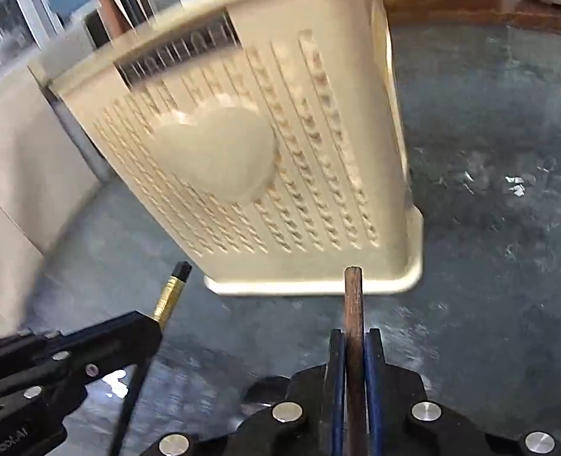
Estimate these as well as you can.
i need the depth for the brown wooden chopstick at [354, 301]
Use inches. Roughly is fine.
5 in
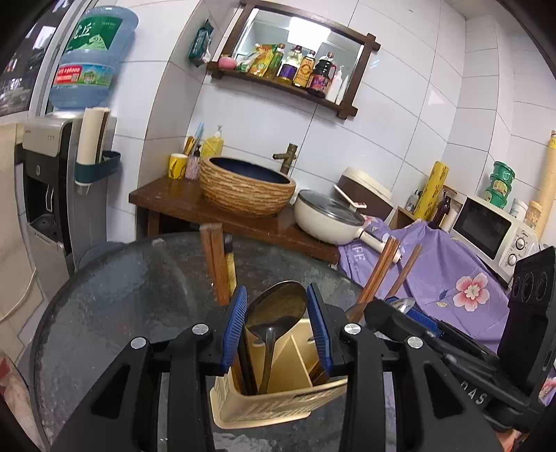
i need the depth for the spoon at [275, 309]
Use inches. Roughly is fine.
5 in
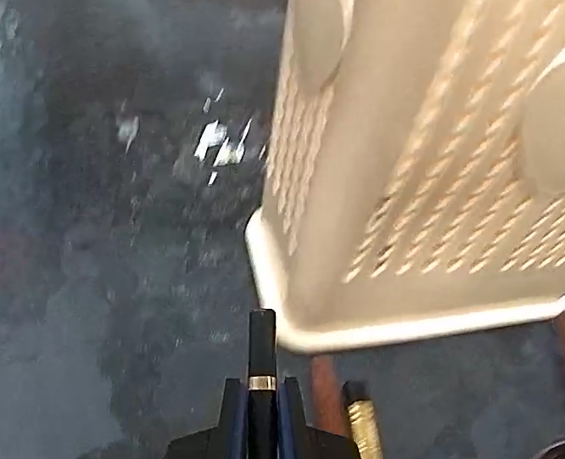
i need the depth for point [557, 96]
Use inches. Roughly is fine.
4 in
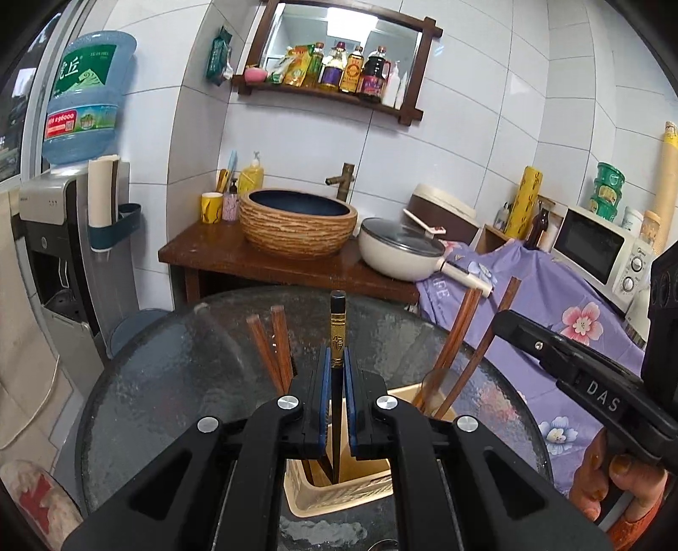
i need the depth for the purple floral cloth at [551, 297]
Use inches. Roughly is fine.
27 in
